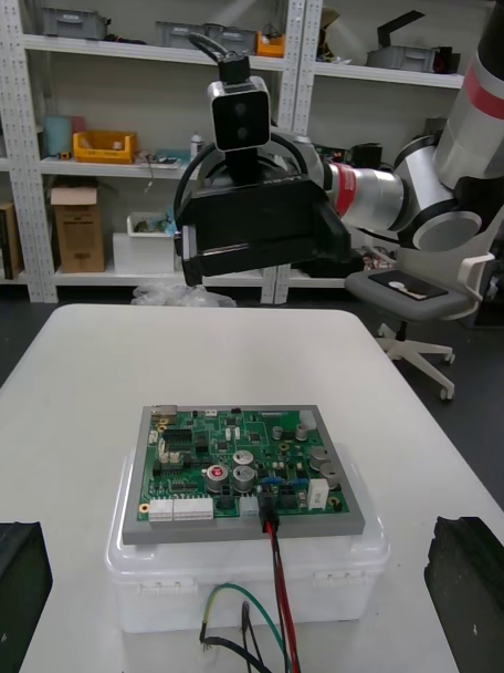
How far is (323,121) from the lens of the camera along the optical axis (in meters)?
2.661

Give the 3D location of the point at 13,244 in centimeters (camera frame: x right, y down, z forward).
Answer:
(-130.7, -50.7, 235.8)

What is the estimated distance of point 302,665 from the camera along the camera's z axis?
0.393 meters

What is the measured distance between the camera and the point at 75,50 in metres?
2.011

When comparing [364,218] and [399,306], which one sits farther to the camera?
[399,306]

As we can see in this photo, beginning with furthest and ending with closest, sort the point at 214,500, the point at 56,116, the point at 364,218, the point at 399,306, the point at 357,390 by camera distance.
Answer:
the point at 56,116 → the point at 399,306 → the point at 357,390 → the point at 364,218 → the point at 214,500

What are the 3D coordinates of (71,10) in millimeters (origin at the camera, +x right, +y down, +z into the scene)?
(-822, -1484, 1952)

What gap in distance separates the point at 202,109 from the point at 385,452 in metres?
2.416

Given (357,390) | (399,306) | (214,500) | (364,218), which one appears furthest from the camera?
(399,306)

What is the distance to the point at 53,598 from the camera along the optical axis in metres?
0.429

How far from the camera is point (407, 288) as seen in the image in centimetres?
204.7

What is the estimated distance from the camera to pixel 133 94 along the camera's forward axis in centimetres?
241.7

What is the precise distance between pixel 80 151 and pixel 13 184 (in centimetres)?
38.3

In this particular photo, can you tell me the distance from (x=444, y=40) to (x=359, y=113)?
596 millimetres

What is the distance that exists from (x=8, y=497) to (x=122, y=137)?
2399 millimetres

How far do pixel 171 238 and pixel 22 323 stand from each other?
943 millimetres

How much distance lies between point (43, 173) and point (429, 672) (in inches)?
98.53

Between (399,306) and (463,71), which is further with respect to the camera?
(463,71)

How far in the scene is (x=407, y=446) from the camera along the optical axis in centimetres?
68.0

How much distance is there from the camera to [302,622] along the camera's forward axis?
1.390ft

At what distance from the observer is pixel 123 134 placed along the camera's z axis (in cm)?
247.6

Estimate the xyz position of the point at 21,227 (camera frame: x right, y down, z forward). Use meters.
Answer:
(-1.245, -0.589, 2.322)

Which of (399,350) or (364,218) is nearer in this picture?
(364,218)
